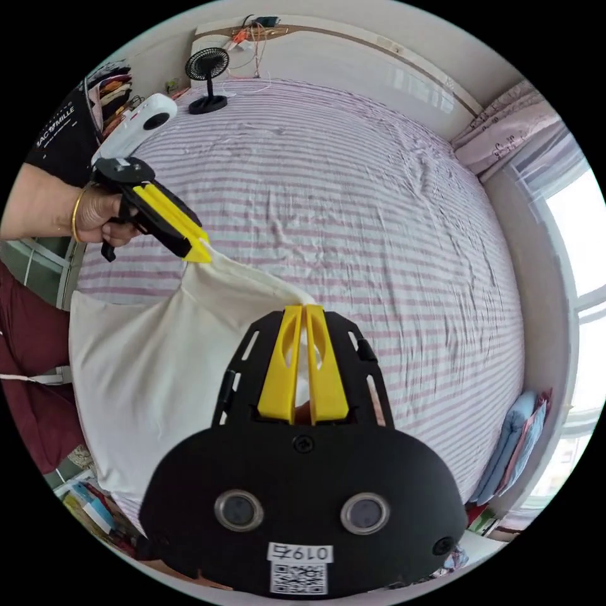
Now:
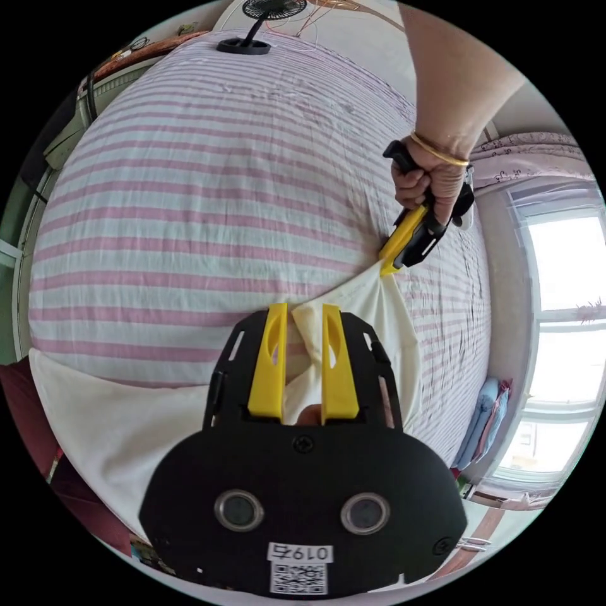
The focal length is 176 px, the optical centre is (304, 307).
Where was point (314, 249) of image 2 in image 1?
[211, 236]
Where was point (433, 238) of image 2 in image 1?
moved
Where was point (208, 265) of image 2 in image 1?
[156, 252]
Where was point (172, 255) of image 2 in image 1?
[144, 249]
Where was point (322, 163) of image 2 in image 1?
[233, 183]
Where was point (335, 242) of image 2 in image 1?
[229, 230]
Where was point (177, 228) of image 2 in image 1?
[148, 237]
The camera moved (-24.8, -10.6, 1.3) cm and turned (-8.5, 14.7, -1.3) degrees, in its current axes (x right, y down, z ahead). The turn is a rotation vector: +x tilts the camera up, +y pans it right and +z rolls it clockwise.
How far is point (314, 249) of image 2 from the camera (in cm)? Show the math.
Match in image 1: (211, 236)
Lens distortion: too large to triangulate
Depth by eye ≈ 20.2 cm
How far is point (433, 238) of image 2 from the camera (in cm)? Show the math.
Match in image 1: it moved, so can't triangulate
Depth by eye ≈ 19.4 cm
